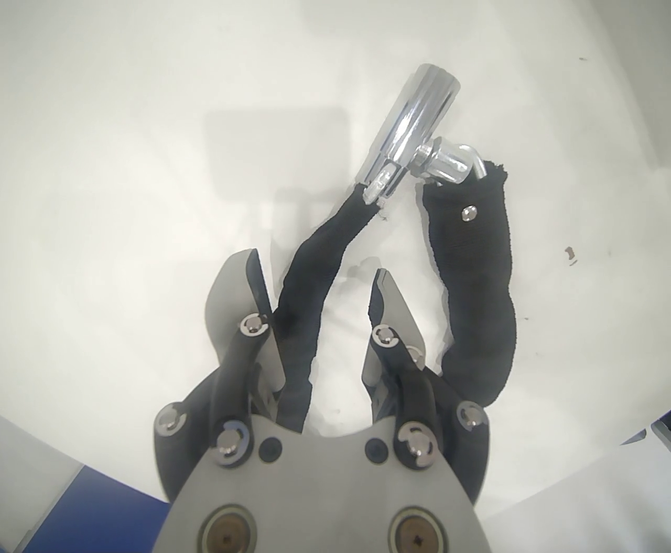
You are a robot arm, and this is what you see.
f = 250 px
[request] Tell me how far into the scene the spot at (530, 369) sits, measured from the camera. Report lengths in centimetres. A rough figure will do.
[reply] 16
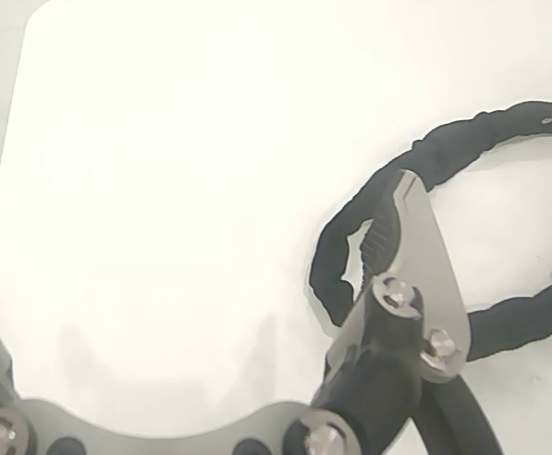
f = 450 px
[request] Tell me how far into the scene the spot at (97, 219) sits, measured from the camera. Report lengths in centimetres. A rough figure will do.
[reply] 33
